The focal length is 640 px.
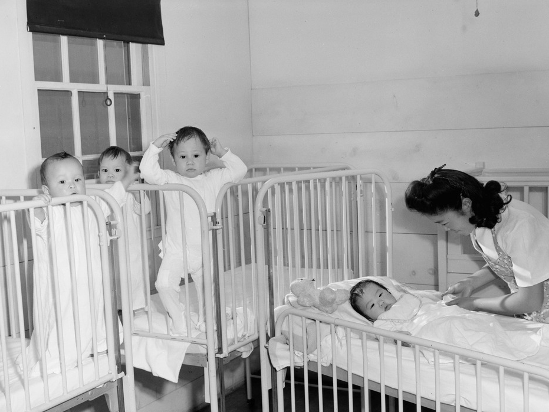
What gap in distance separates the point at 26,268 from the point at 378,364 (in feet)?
3.85

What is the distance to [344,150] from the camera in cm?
340

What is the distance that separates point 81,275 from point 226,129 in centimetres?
167

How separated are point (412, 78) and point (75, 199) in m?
1.95

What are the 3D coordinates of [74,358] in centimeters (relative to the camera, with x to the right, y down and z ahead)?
(-60, 46, 194)

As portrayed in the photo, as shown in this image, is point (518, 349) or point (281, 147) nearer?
point (518, 349)

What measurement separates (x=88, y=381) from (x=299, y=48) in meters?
2.20

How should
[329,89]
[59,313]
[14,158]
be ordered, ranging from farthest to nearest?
[329,89]
[14,158]
[59,313]

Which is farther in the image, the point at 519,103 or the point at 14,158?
the point at 519,103

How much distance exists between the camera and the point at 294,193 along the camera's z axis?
259cm

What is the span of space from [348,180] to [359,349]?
1.18 metres

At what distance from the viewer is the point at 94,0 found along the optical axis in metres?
2.61

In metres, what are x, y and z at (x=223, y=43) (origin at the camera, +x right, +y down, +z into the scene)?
(-0.27, -0.86, 3.43)

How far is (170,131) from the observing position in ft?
9.95

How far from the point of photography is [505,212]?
90.4 inches

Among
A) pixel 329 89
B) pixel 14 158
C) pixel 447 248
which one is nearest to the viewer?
pixel 14 158

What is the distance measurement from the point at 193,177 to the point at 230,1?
4.20 ft

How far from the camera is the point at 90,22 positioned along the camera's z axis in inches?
102

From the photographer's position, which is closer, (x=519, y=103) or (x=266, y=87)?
(x=519, y=103)

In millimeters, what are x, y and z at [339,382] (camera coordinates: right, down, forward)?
(350, 953, 3477)

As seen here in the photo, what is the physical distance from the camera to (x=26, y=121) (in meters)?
2.38

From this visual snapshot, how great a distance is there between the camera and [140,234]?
2.58 meters

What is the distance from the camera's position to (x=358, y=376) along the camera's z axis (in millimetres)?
2175
